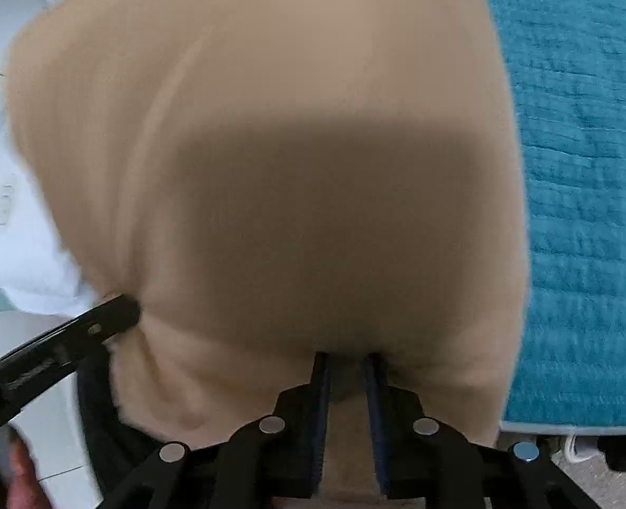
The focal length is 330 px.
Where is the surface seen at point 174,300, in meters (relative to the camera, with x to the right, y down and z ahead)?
(-0.061, 0.019, 0.136)

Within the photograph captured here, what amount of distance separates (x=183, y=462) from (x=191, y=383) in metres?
0.086

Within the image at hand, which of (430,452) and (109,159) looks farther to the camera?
(109,159)

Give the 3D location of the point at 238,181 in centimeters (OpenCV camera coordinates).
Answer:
(-2.7, -2.6, 11.6)

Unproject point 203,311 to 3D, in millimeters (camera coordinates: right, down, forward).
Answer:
(-46, 23, 131)

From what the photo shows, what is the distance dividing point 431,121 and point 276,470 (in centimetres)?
10.7

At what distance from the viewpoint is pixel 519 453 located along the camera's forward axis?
0.057 meters

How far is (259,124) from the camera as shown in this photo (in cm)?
11.1

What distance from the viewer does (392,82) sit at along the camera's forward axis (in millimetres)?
96

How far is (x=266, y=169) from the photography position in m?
0.112

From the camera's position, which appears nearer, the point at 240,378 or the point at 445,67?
the point at 445,67

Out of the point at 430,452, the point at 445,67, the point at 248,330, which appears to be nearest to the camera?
the point at 430,452

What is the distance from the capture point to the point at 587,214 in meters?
0.091

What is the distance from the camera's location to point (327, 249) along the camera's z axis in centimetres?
10.9

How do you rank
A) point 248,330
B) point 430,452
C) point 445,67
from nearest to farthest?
point 430,452, point 445,67, point 248,330

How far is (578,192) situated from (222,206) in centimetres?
13.4

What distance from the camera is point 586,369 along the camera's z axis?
0.089 meters

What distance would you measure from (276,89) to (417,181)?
0.059 meters

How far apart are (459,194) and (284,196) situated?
57 millimetres

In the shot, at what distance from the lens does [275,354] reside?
0.415ft

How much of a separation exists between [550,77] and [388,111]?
0.082 meters

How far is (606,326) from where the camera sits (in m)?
0.085

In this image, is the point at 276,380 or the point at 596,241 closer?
the point at 596,241
